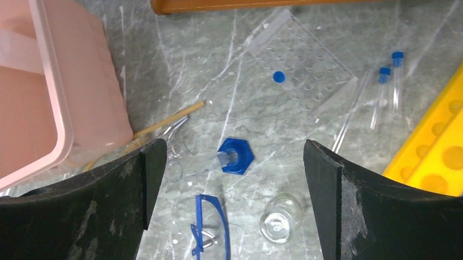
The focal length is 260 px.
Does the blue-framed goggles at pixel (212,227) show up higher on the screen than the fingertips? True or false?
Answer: False
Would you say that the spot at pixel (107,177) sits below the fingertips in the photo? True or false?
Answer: True
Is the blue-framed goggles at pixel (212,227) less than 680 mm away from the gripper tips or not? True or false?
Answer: True
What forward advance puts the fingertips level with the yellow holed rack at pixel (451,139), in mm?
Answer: About 53 mm
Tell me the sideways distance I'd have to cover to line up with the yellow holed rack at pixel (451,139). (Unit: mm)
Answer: Right by 194 mm
